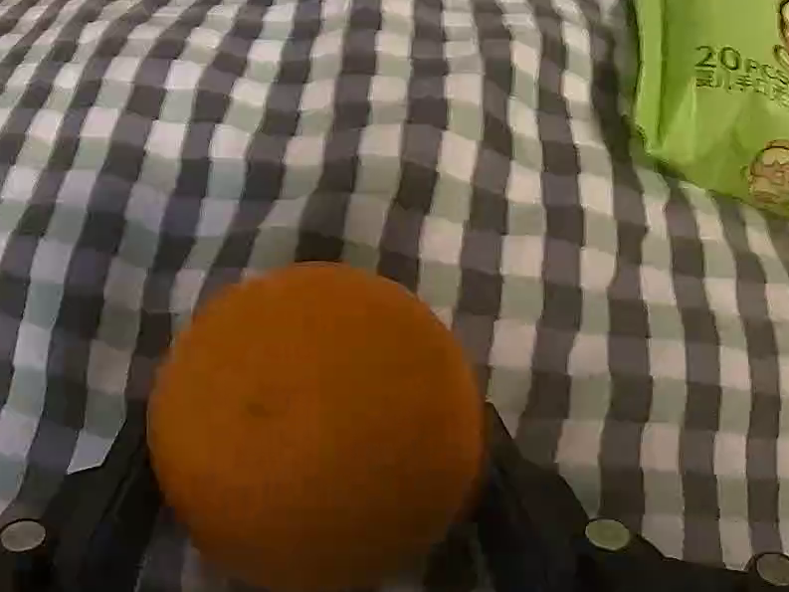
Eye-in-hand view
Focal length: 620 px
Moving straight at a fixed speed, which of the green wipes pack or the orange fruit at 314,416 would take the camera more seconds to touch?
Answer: the green wipes pack
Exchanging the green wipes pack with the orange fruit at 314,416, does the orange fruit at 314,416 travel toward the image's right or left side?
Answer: right
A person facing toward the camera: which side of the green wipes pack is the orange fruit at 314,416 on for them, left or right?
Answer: right
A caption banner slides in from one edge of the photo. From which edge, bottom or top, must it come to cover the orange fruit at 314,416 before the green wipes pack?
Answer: bottom
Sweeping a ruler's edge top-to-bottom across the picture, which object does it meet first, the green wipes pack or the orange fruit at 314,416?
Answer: the green wipes pack
